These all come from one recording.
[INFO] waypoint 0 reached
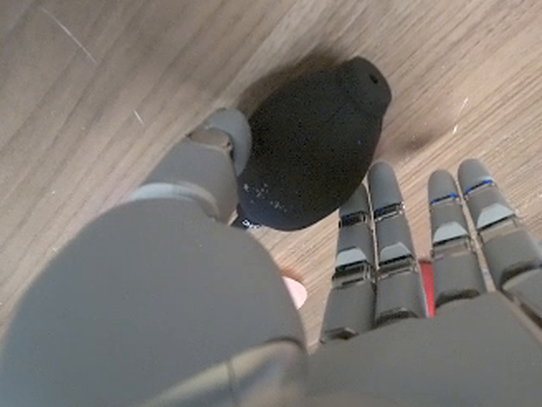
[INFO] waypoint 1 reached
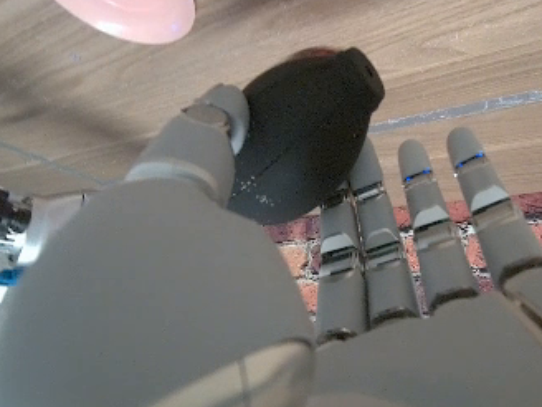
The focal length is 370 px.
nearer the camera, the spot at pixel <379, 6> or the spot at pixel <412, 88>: The spot at pixel <379, 6>.
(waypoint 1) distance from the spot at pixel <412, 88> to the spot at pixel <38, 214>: 34.4 cm.
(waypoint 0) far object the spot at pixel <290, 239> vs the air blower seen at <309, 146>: The spot at pixel <290, 239>.
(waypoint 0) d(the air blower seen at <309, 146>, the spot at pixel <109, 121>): 8.9 cm.
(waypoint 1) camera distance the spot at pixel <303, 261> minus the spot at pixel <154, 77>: 34.9 cm.
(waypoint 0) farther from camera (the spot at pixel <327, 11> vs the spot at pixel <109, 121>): The spot at pixel <109, 121>.
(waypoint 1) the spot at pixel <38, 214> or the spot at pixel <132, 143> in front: The spot at pixel <38, 214>.
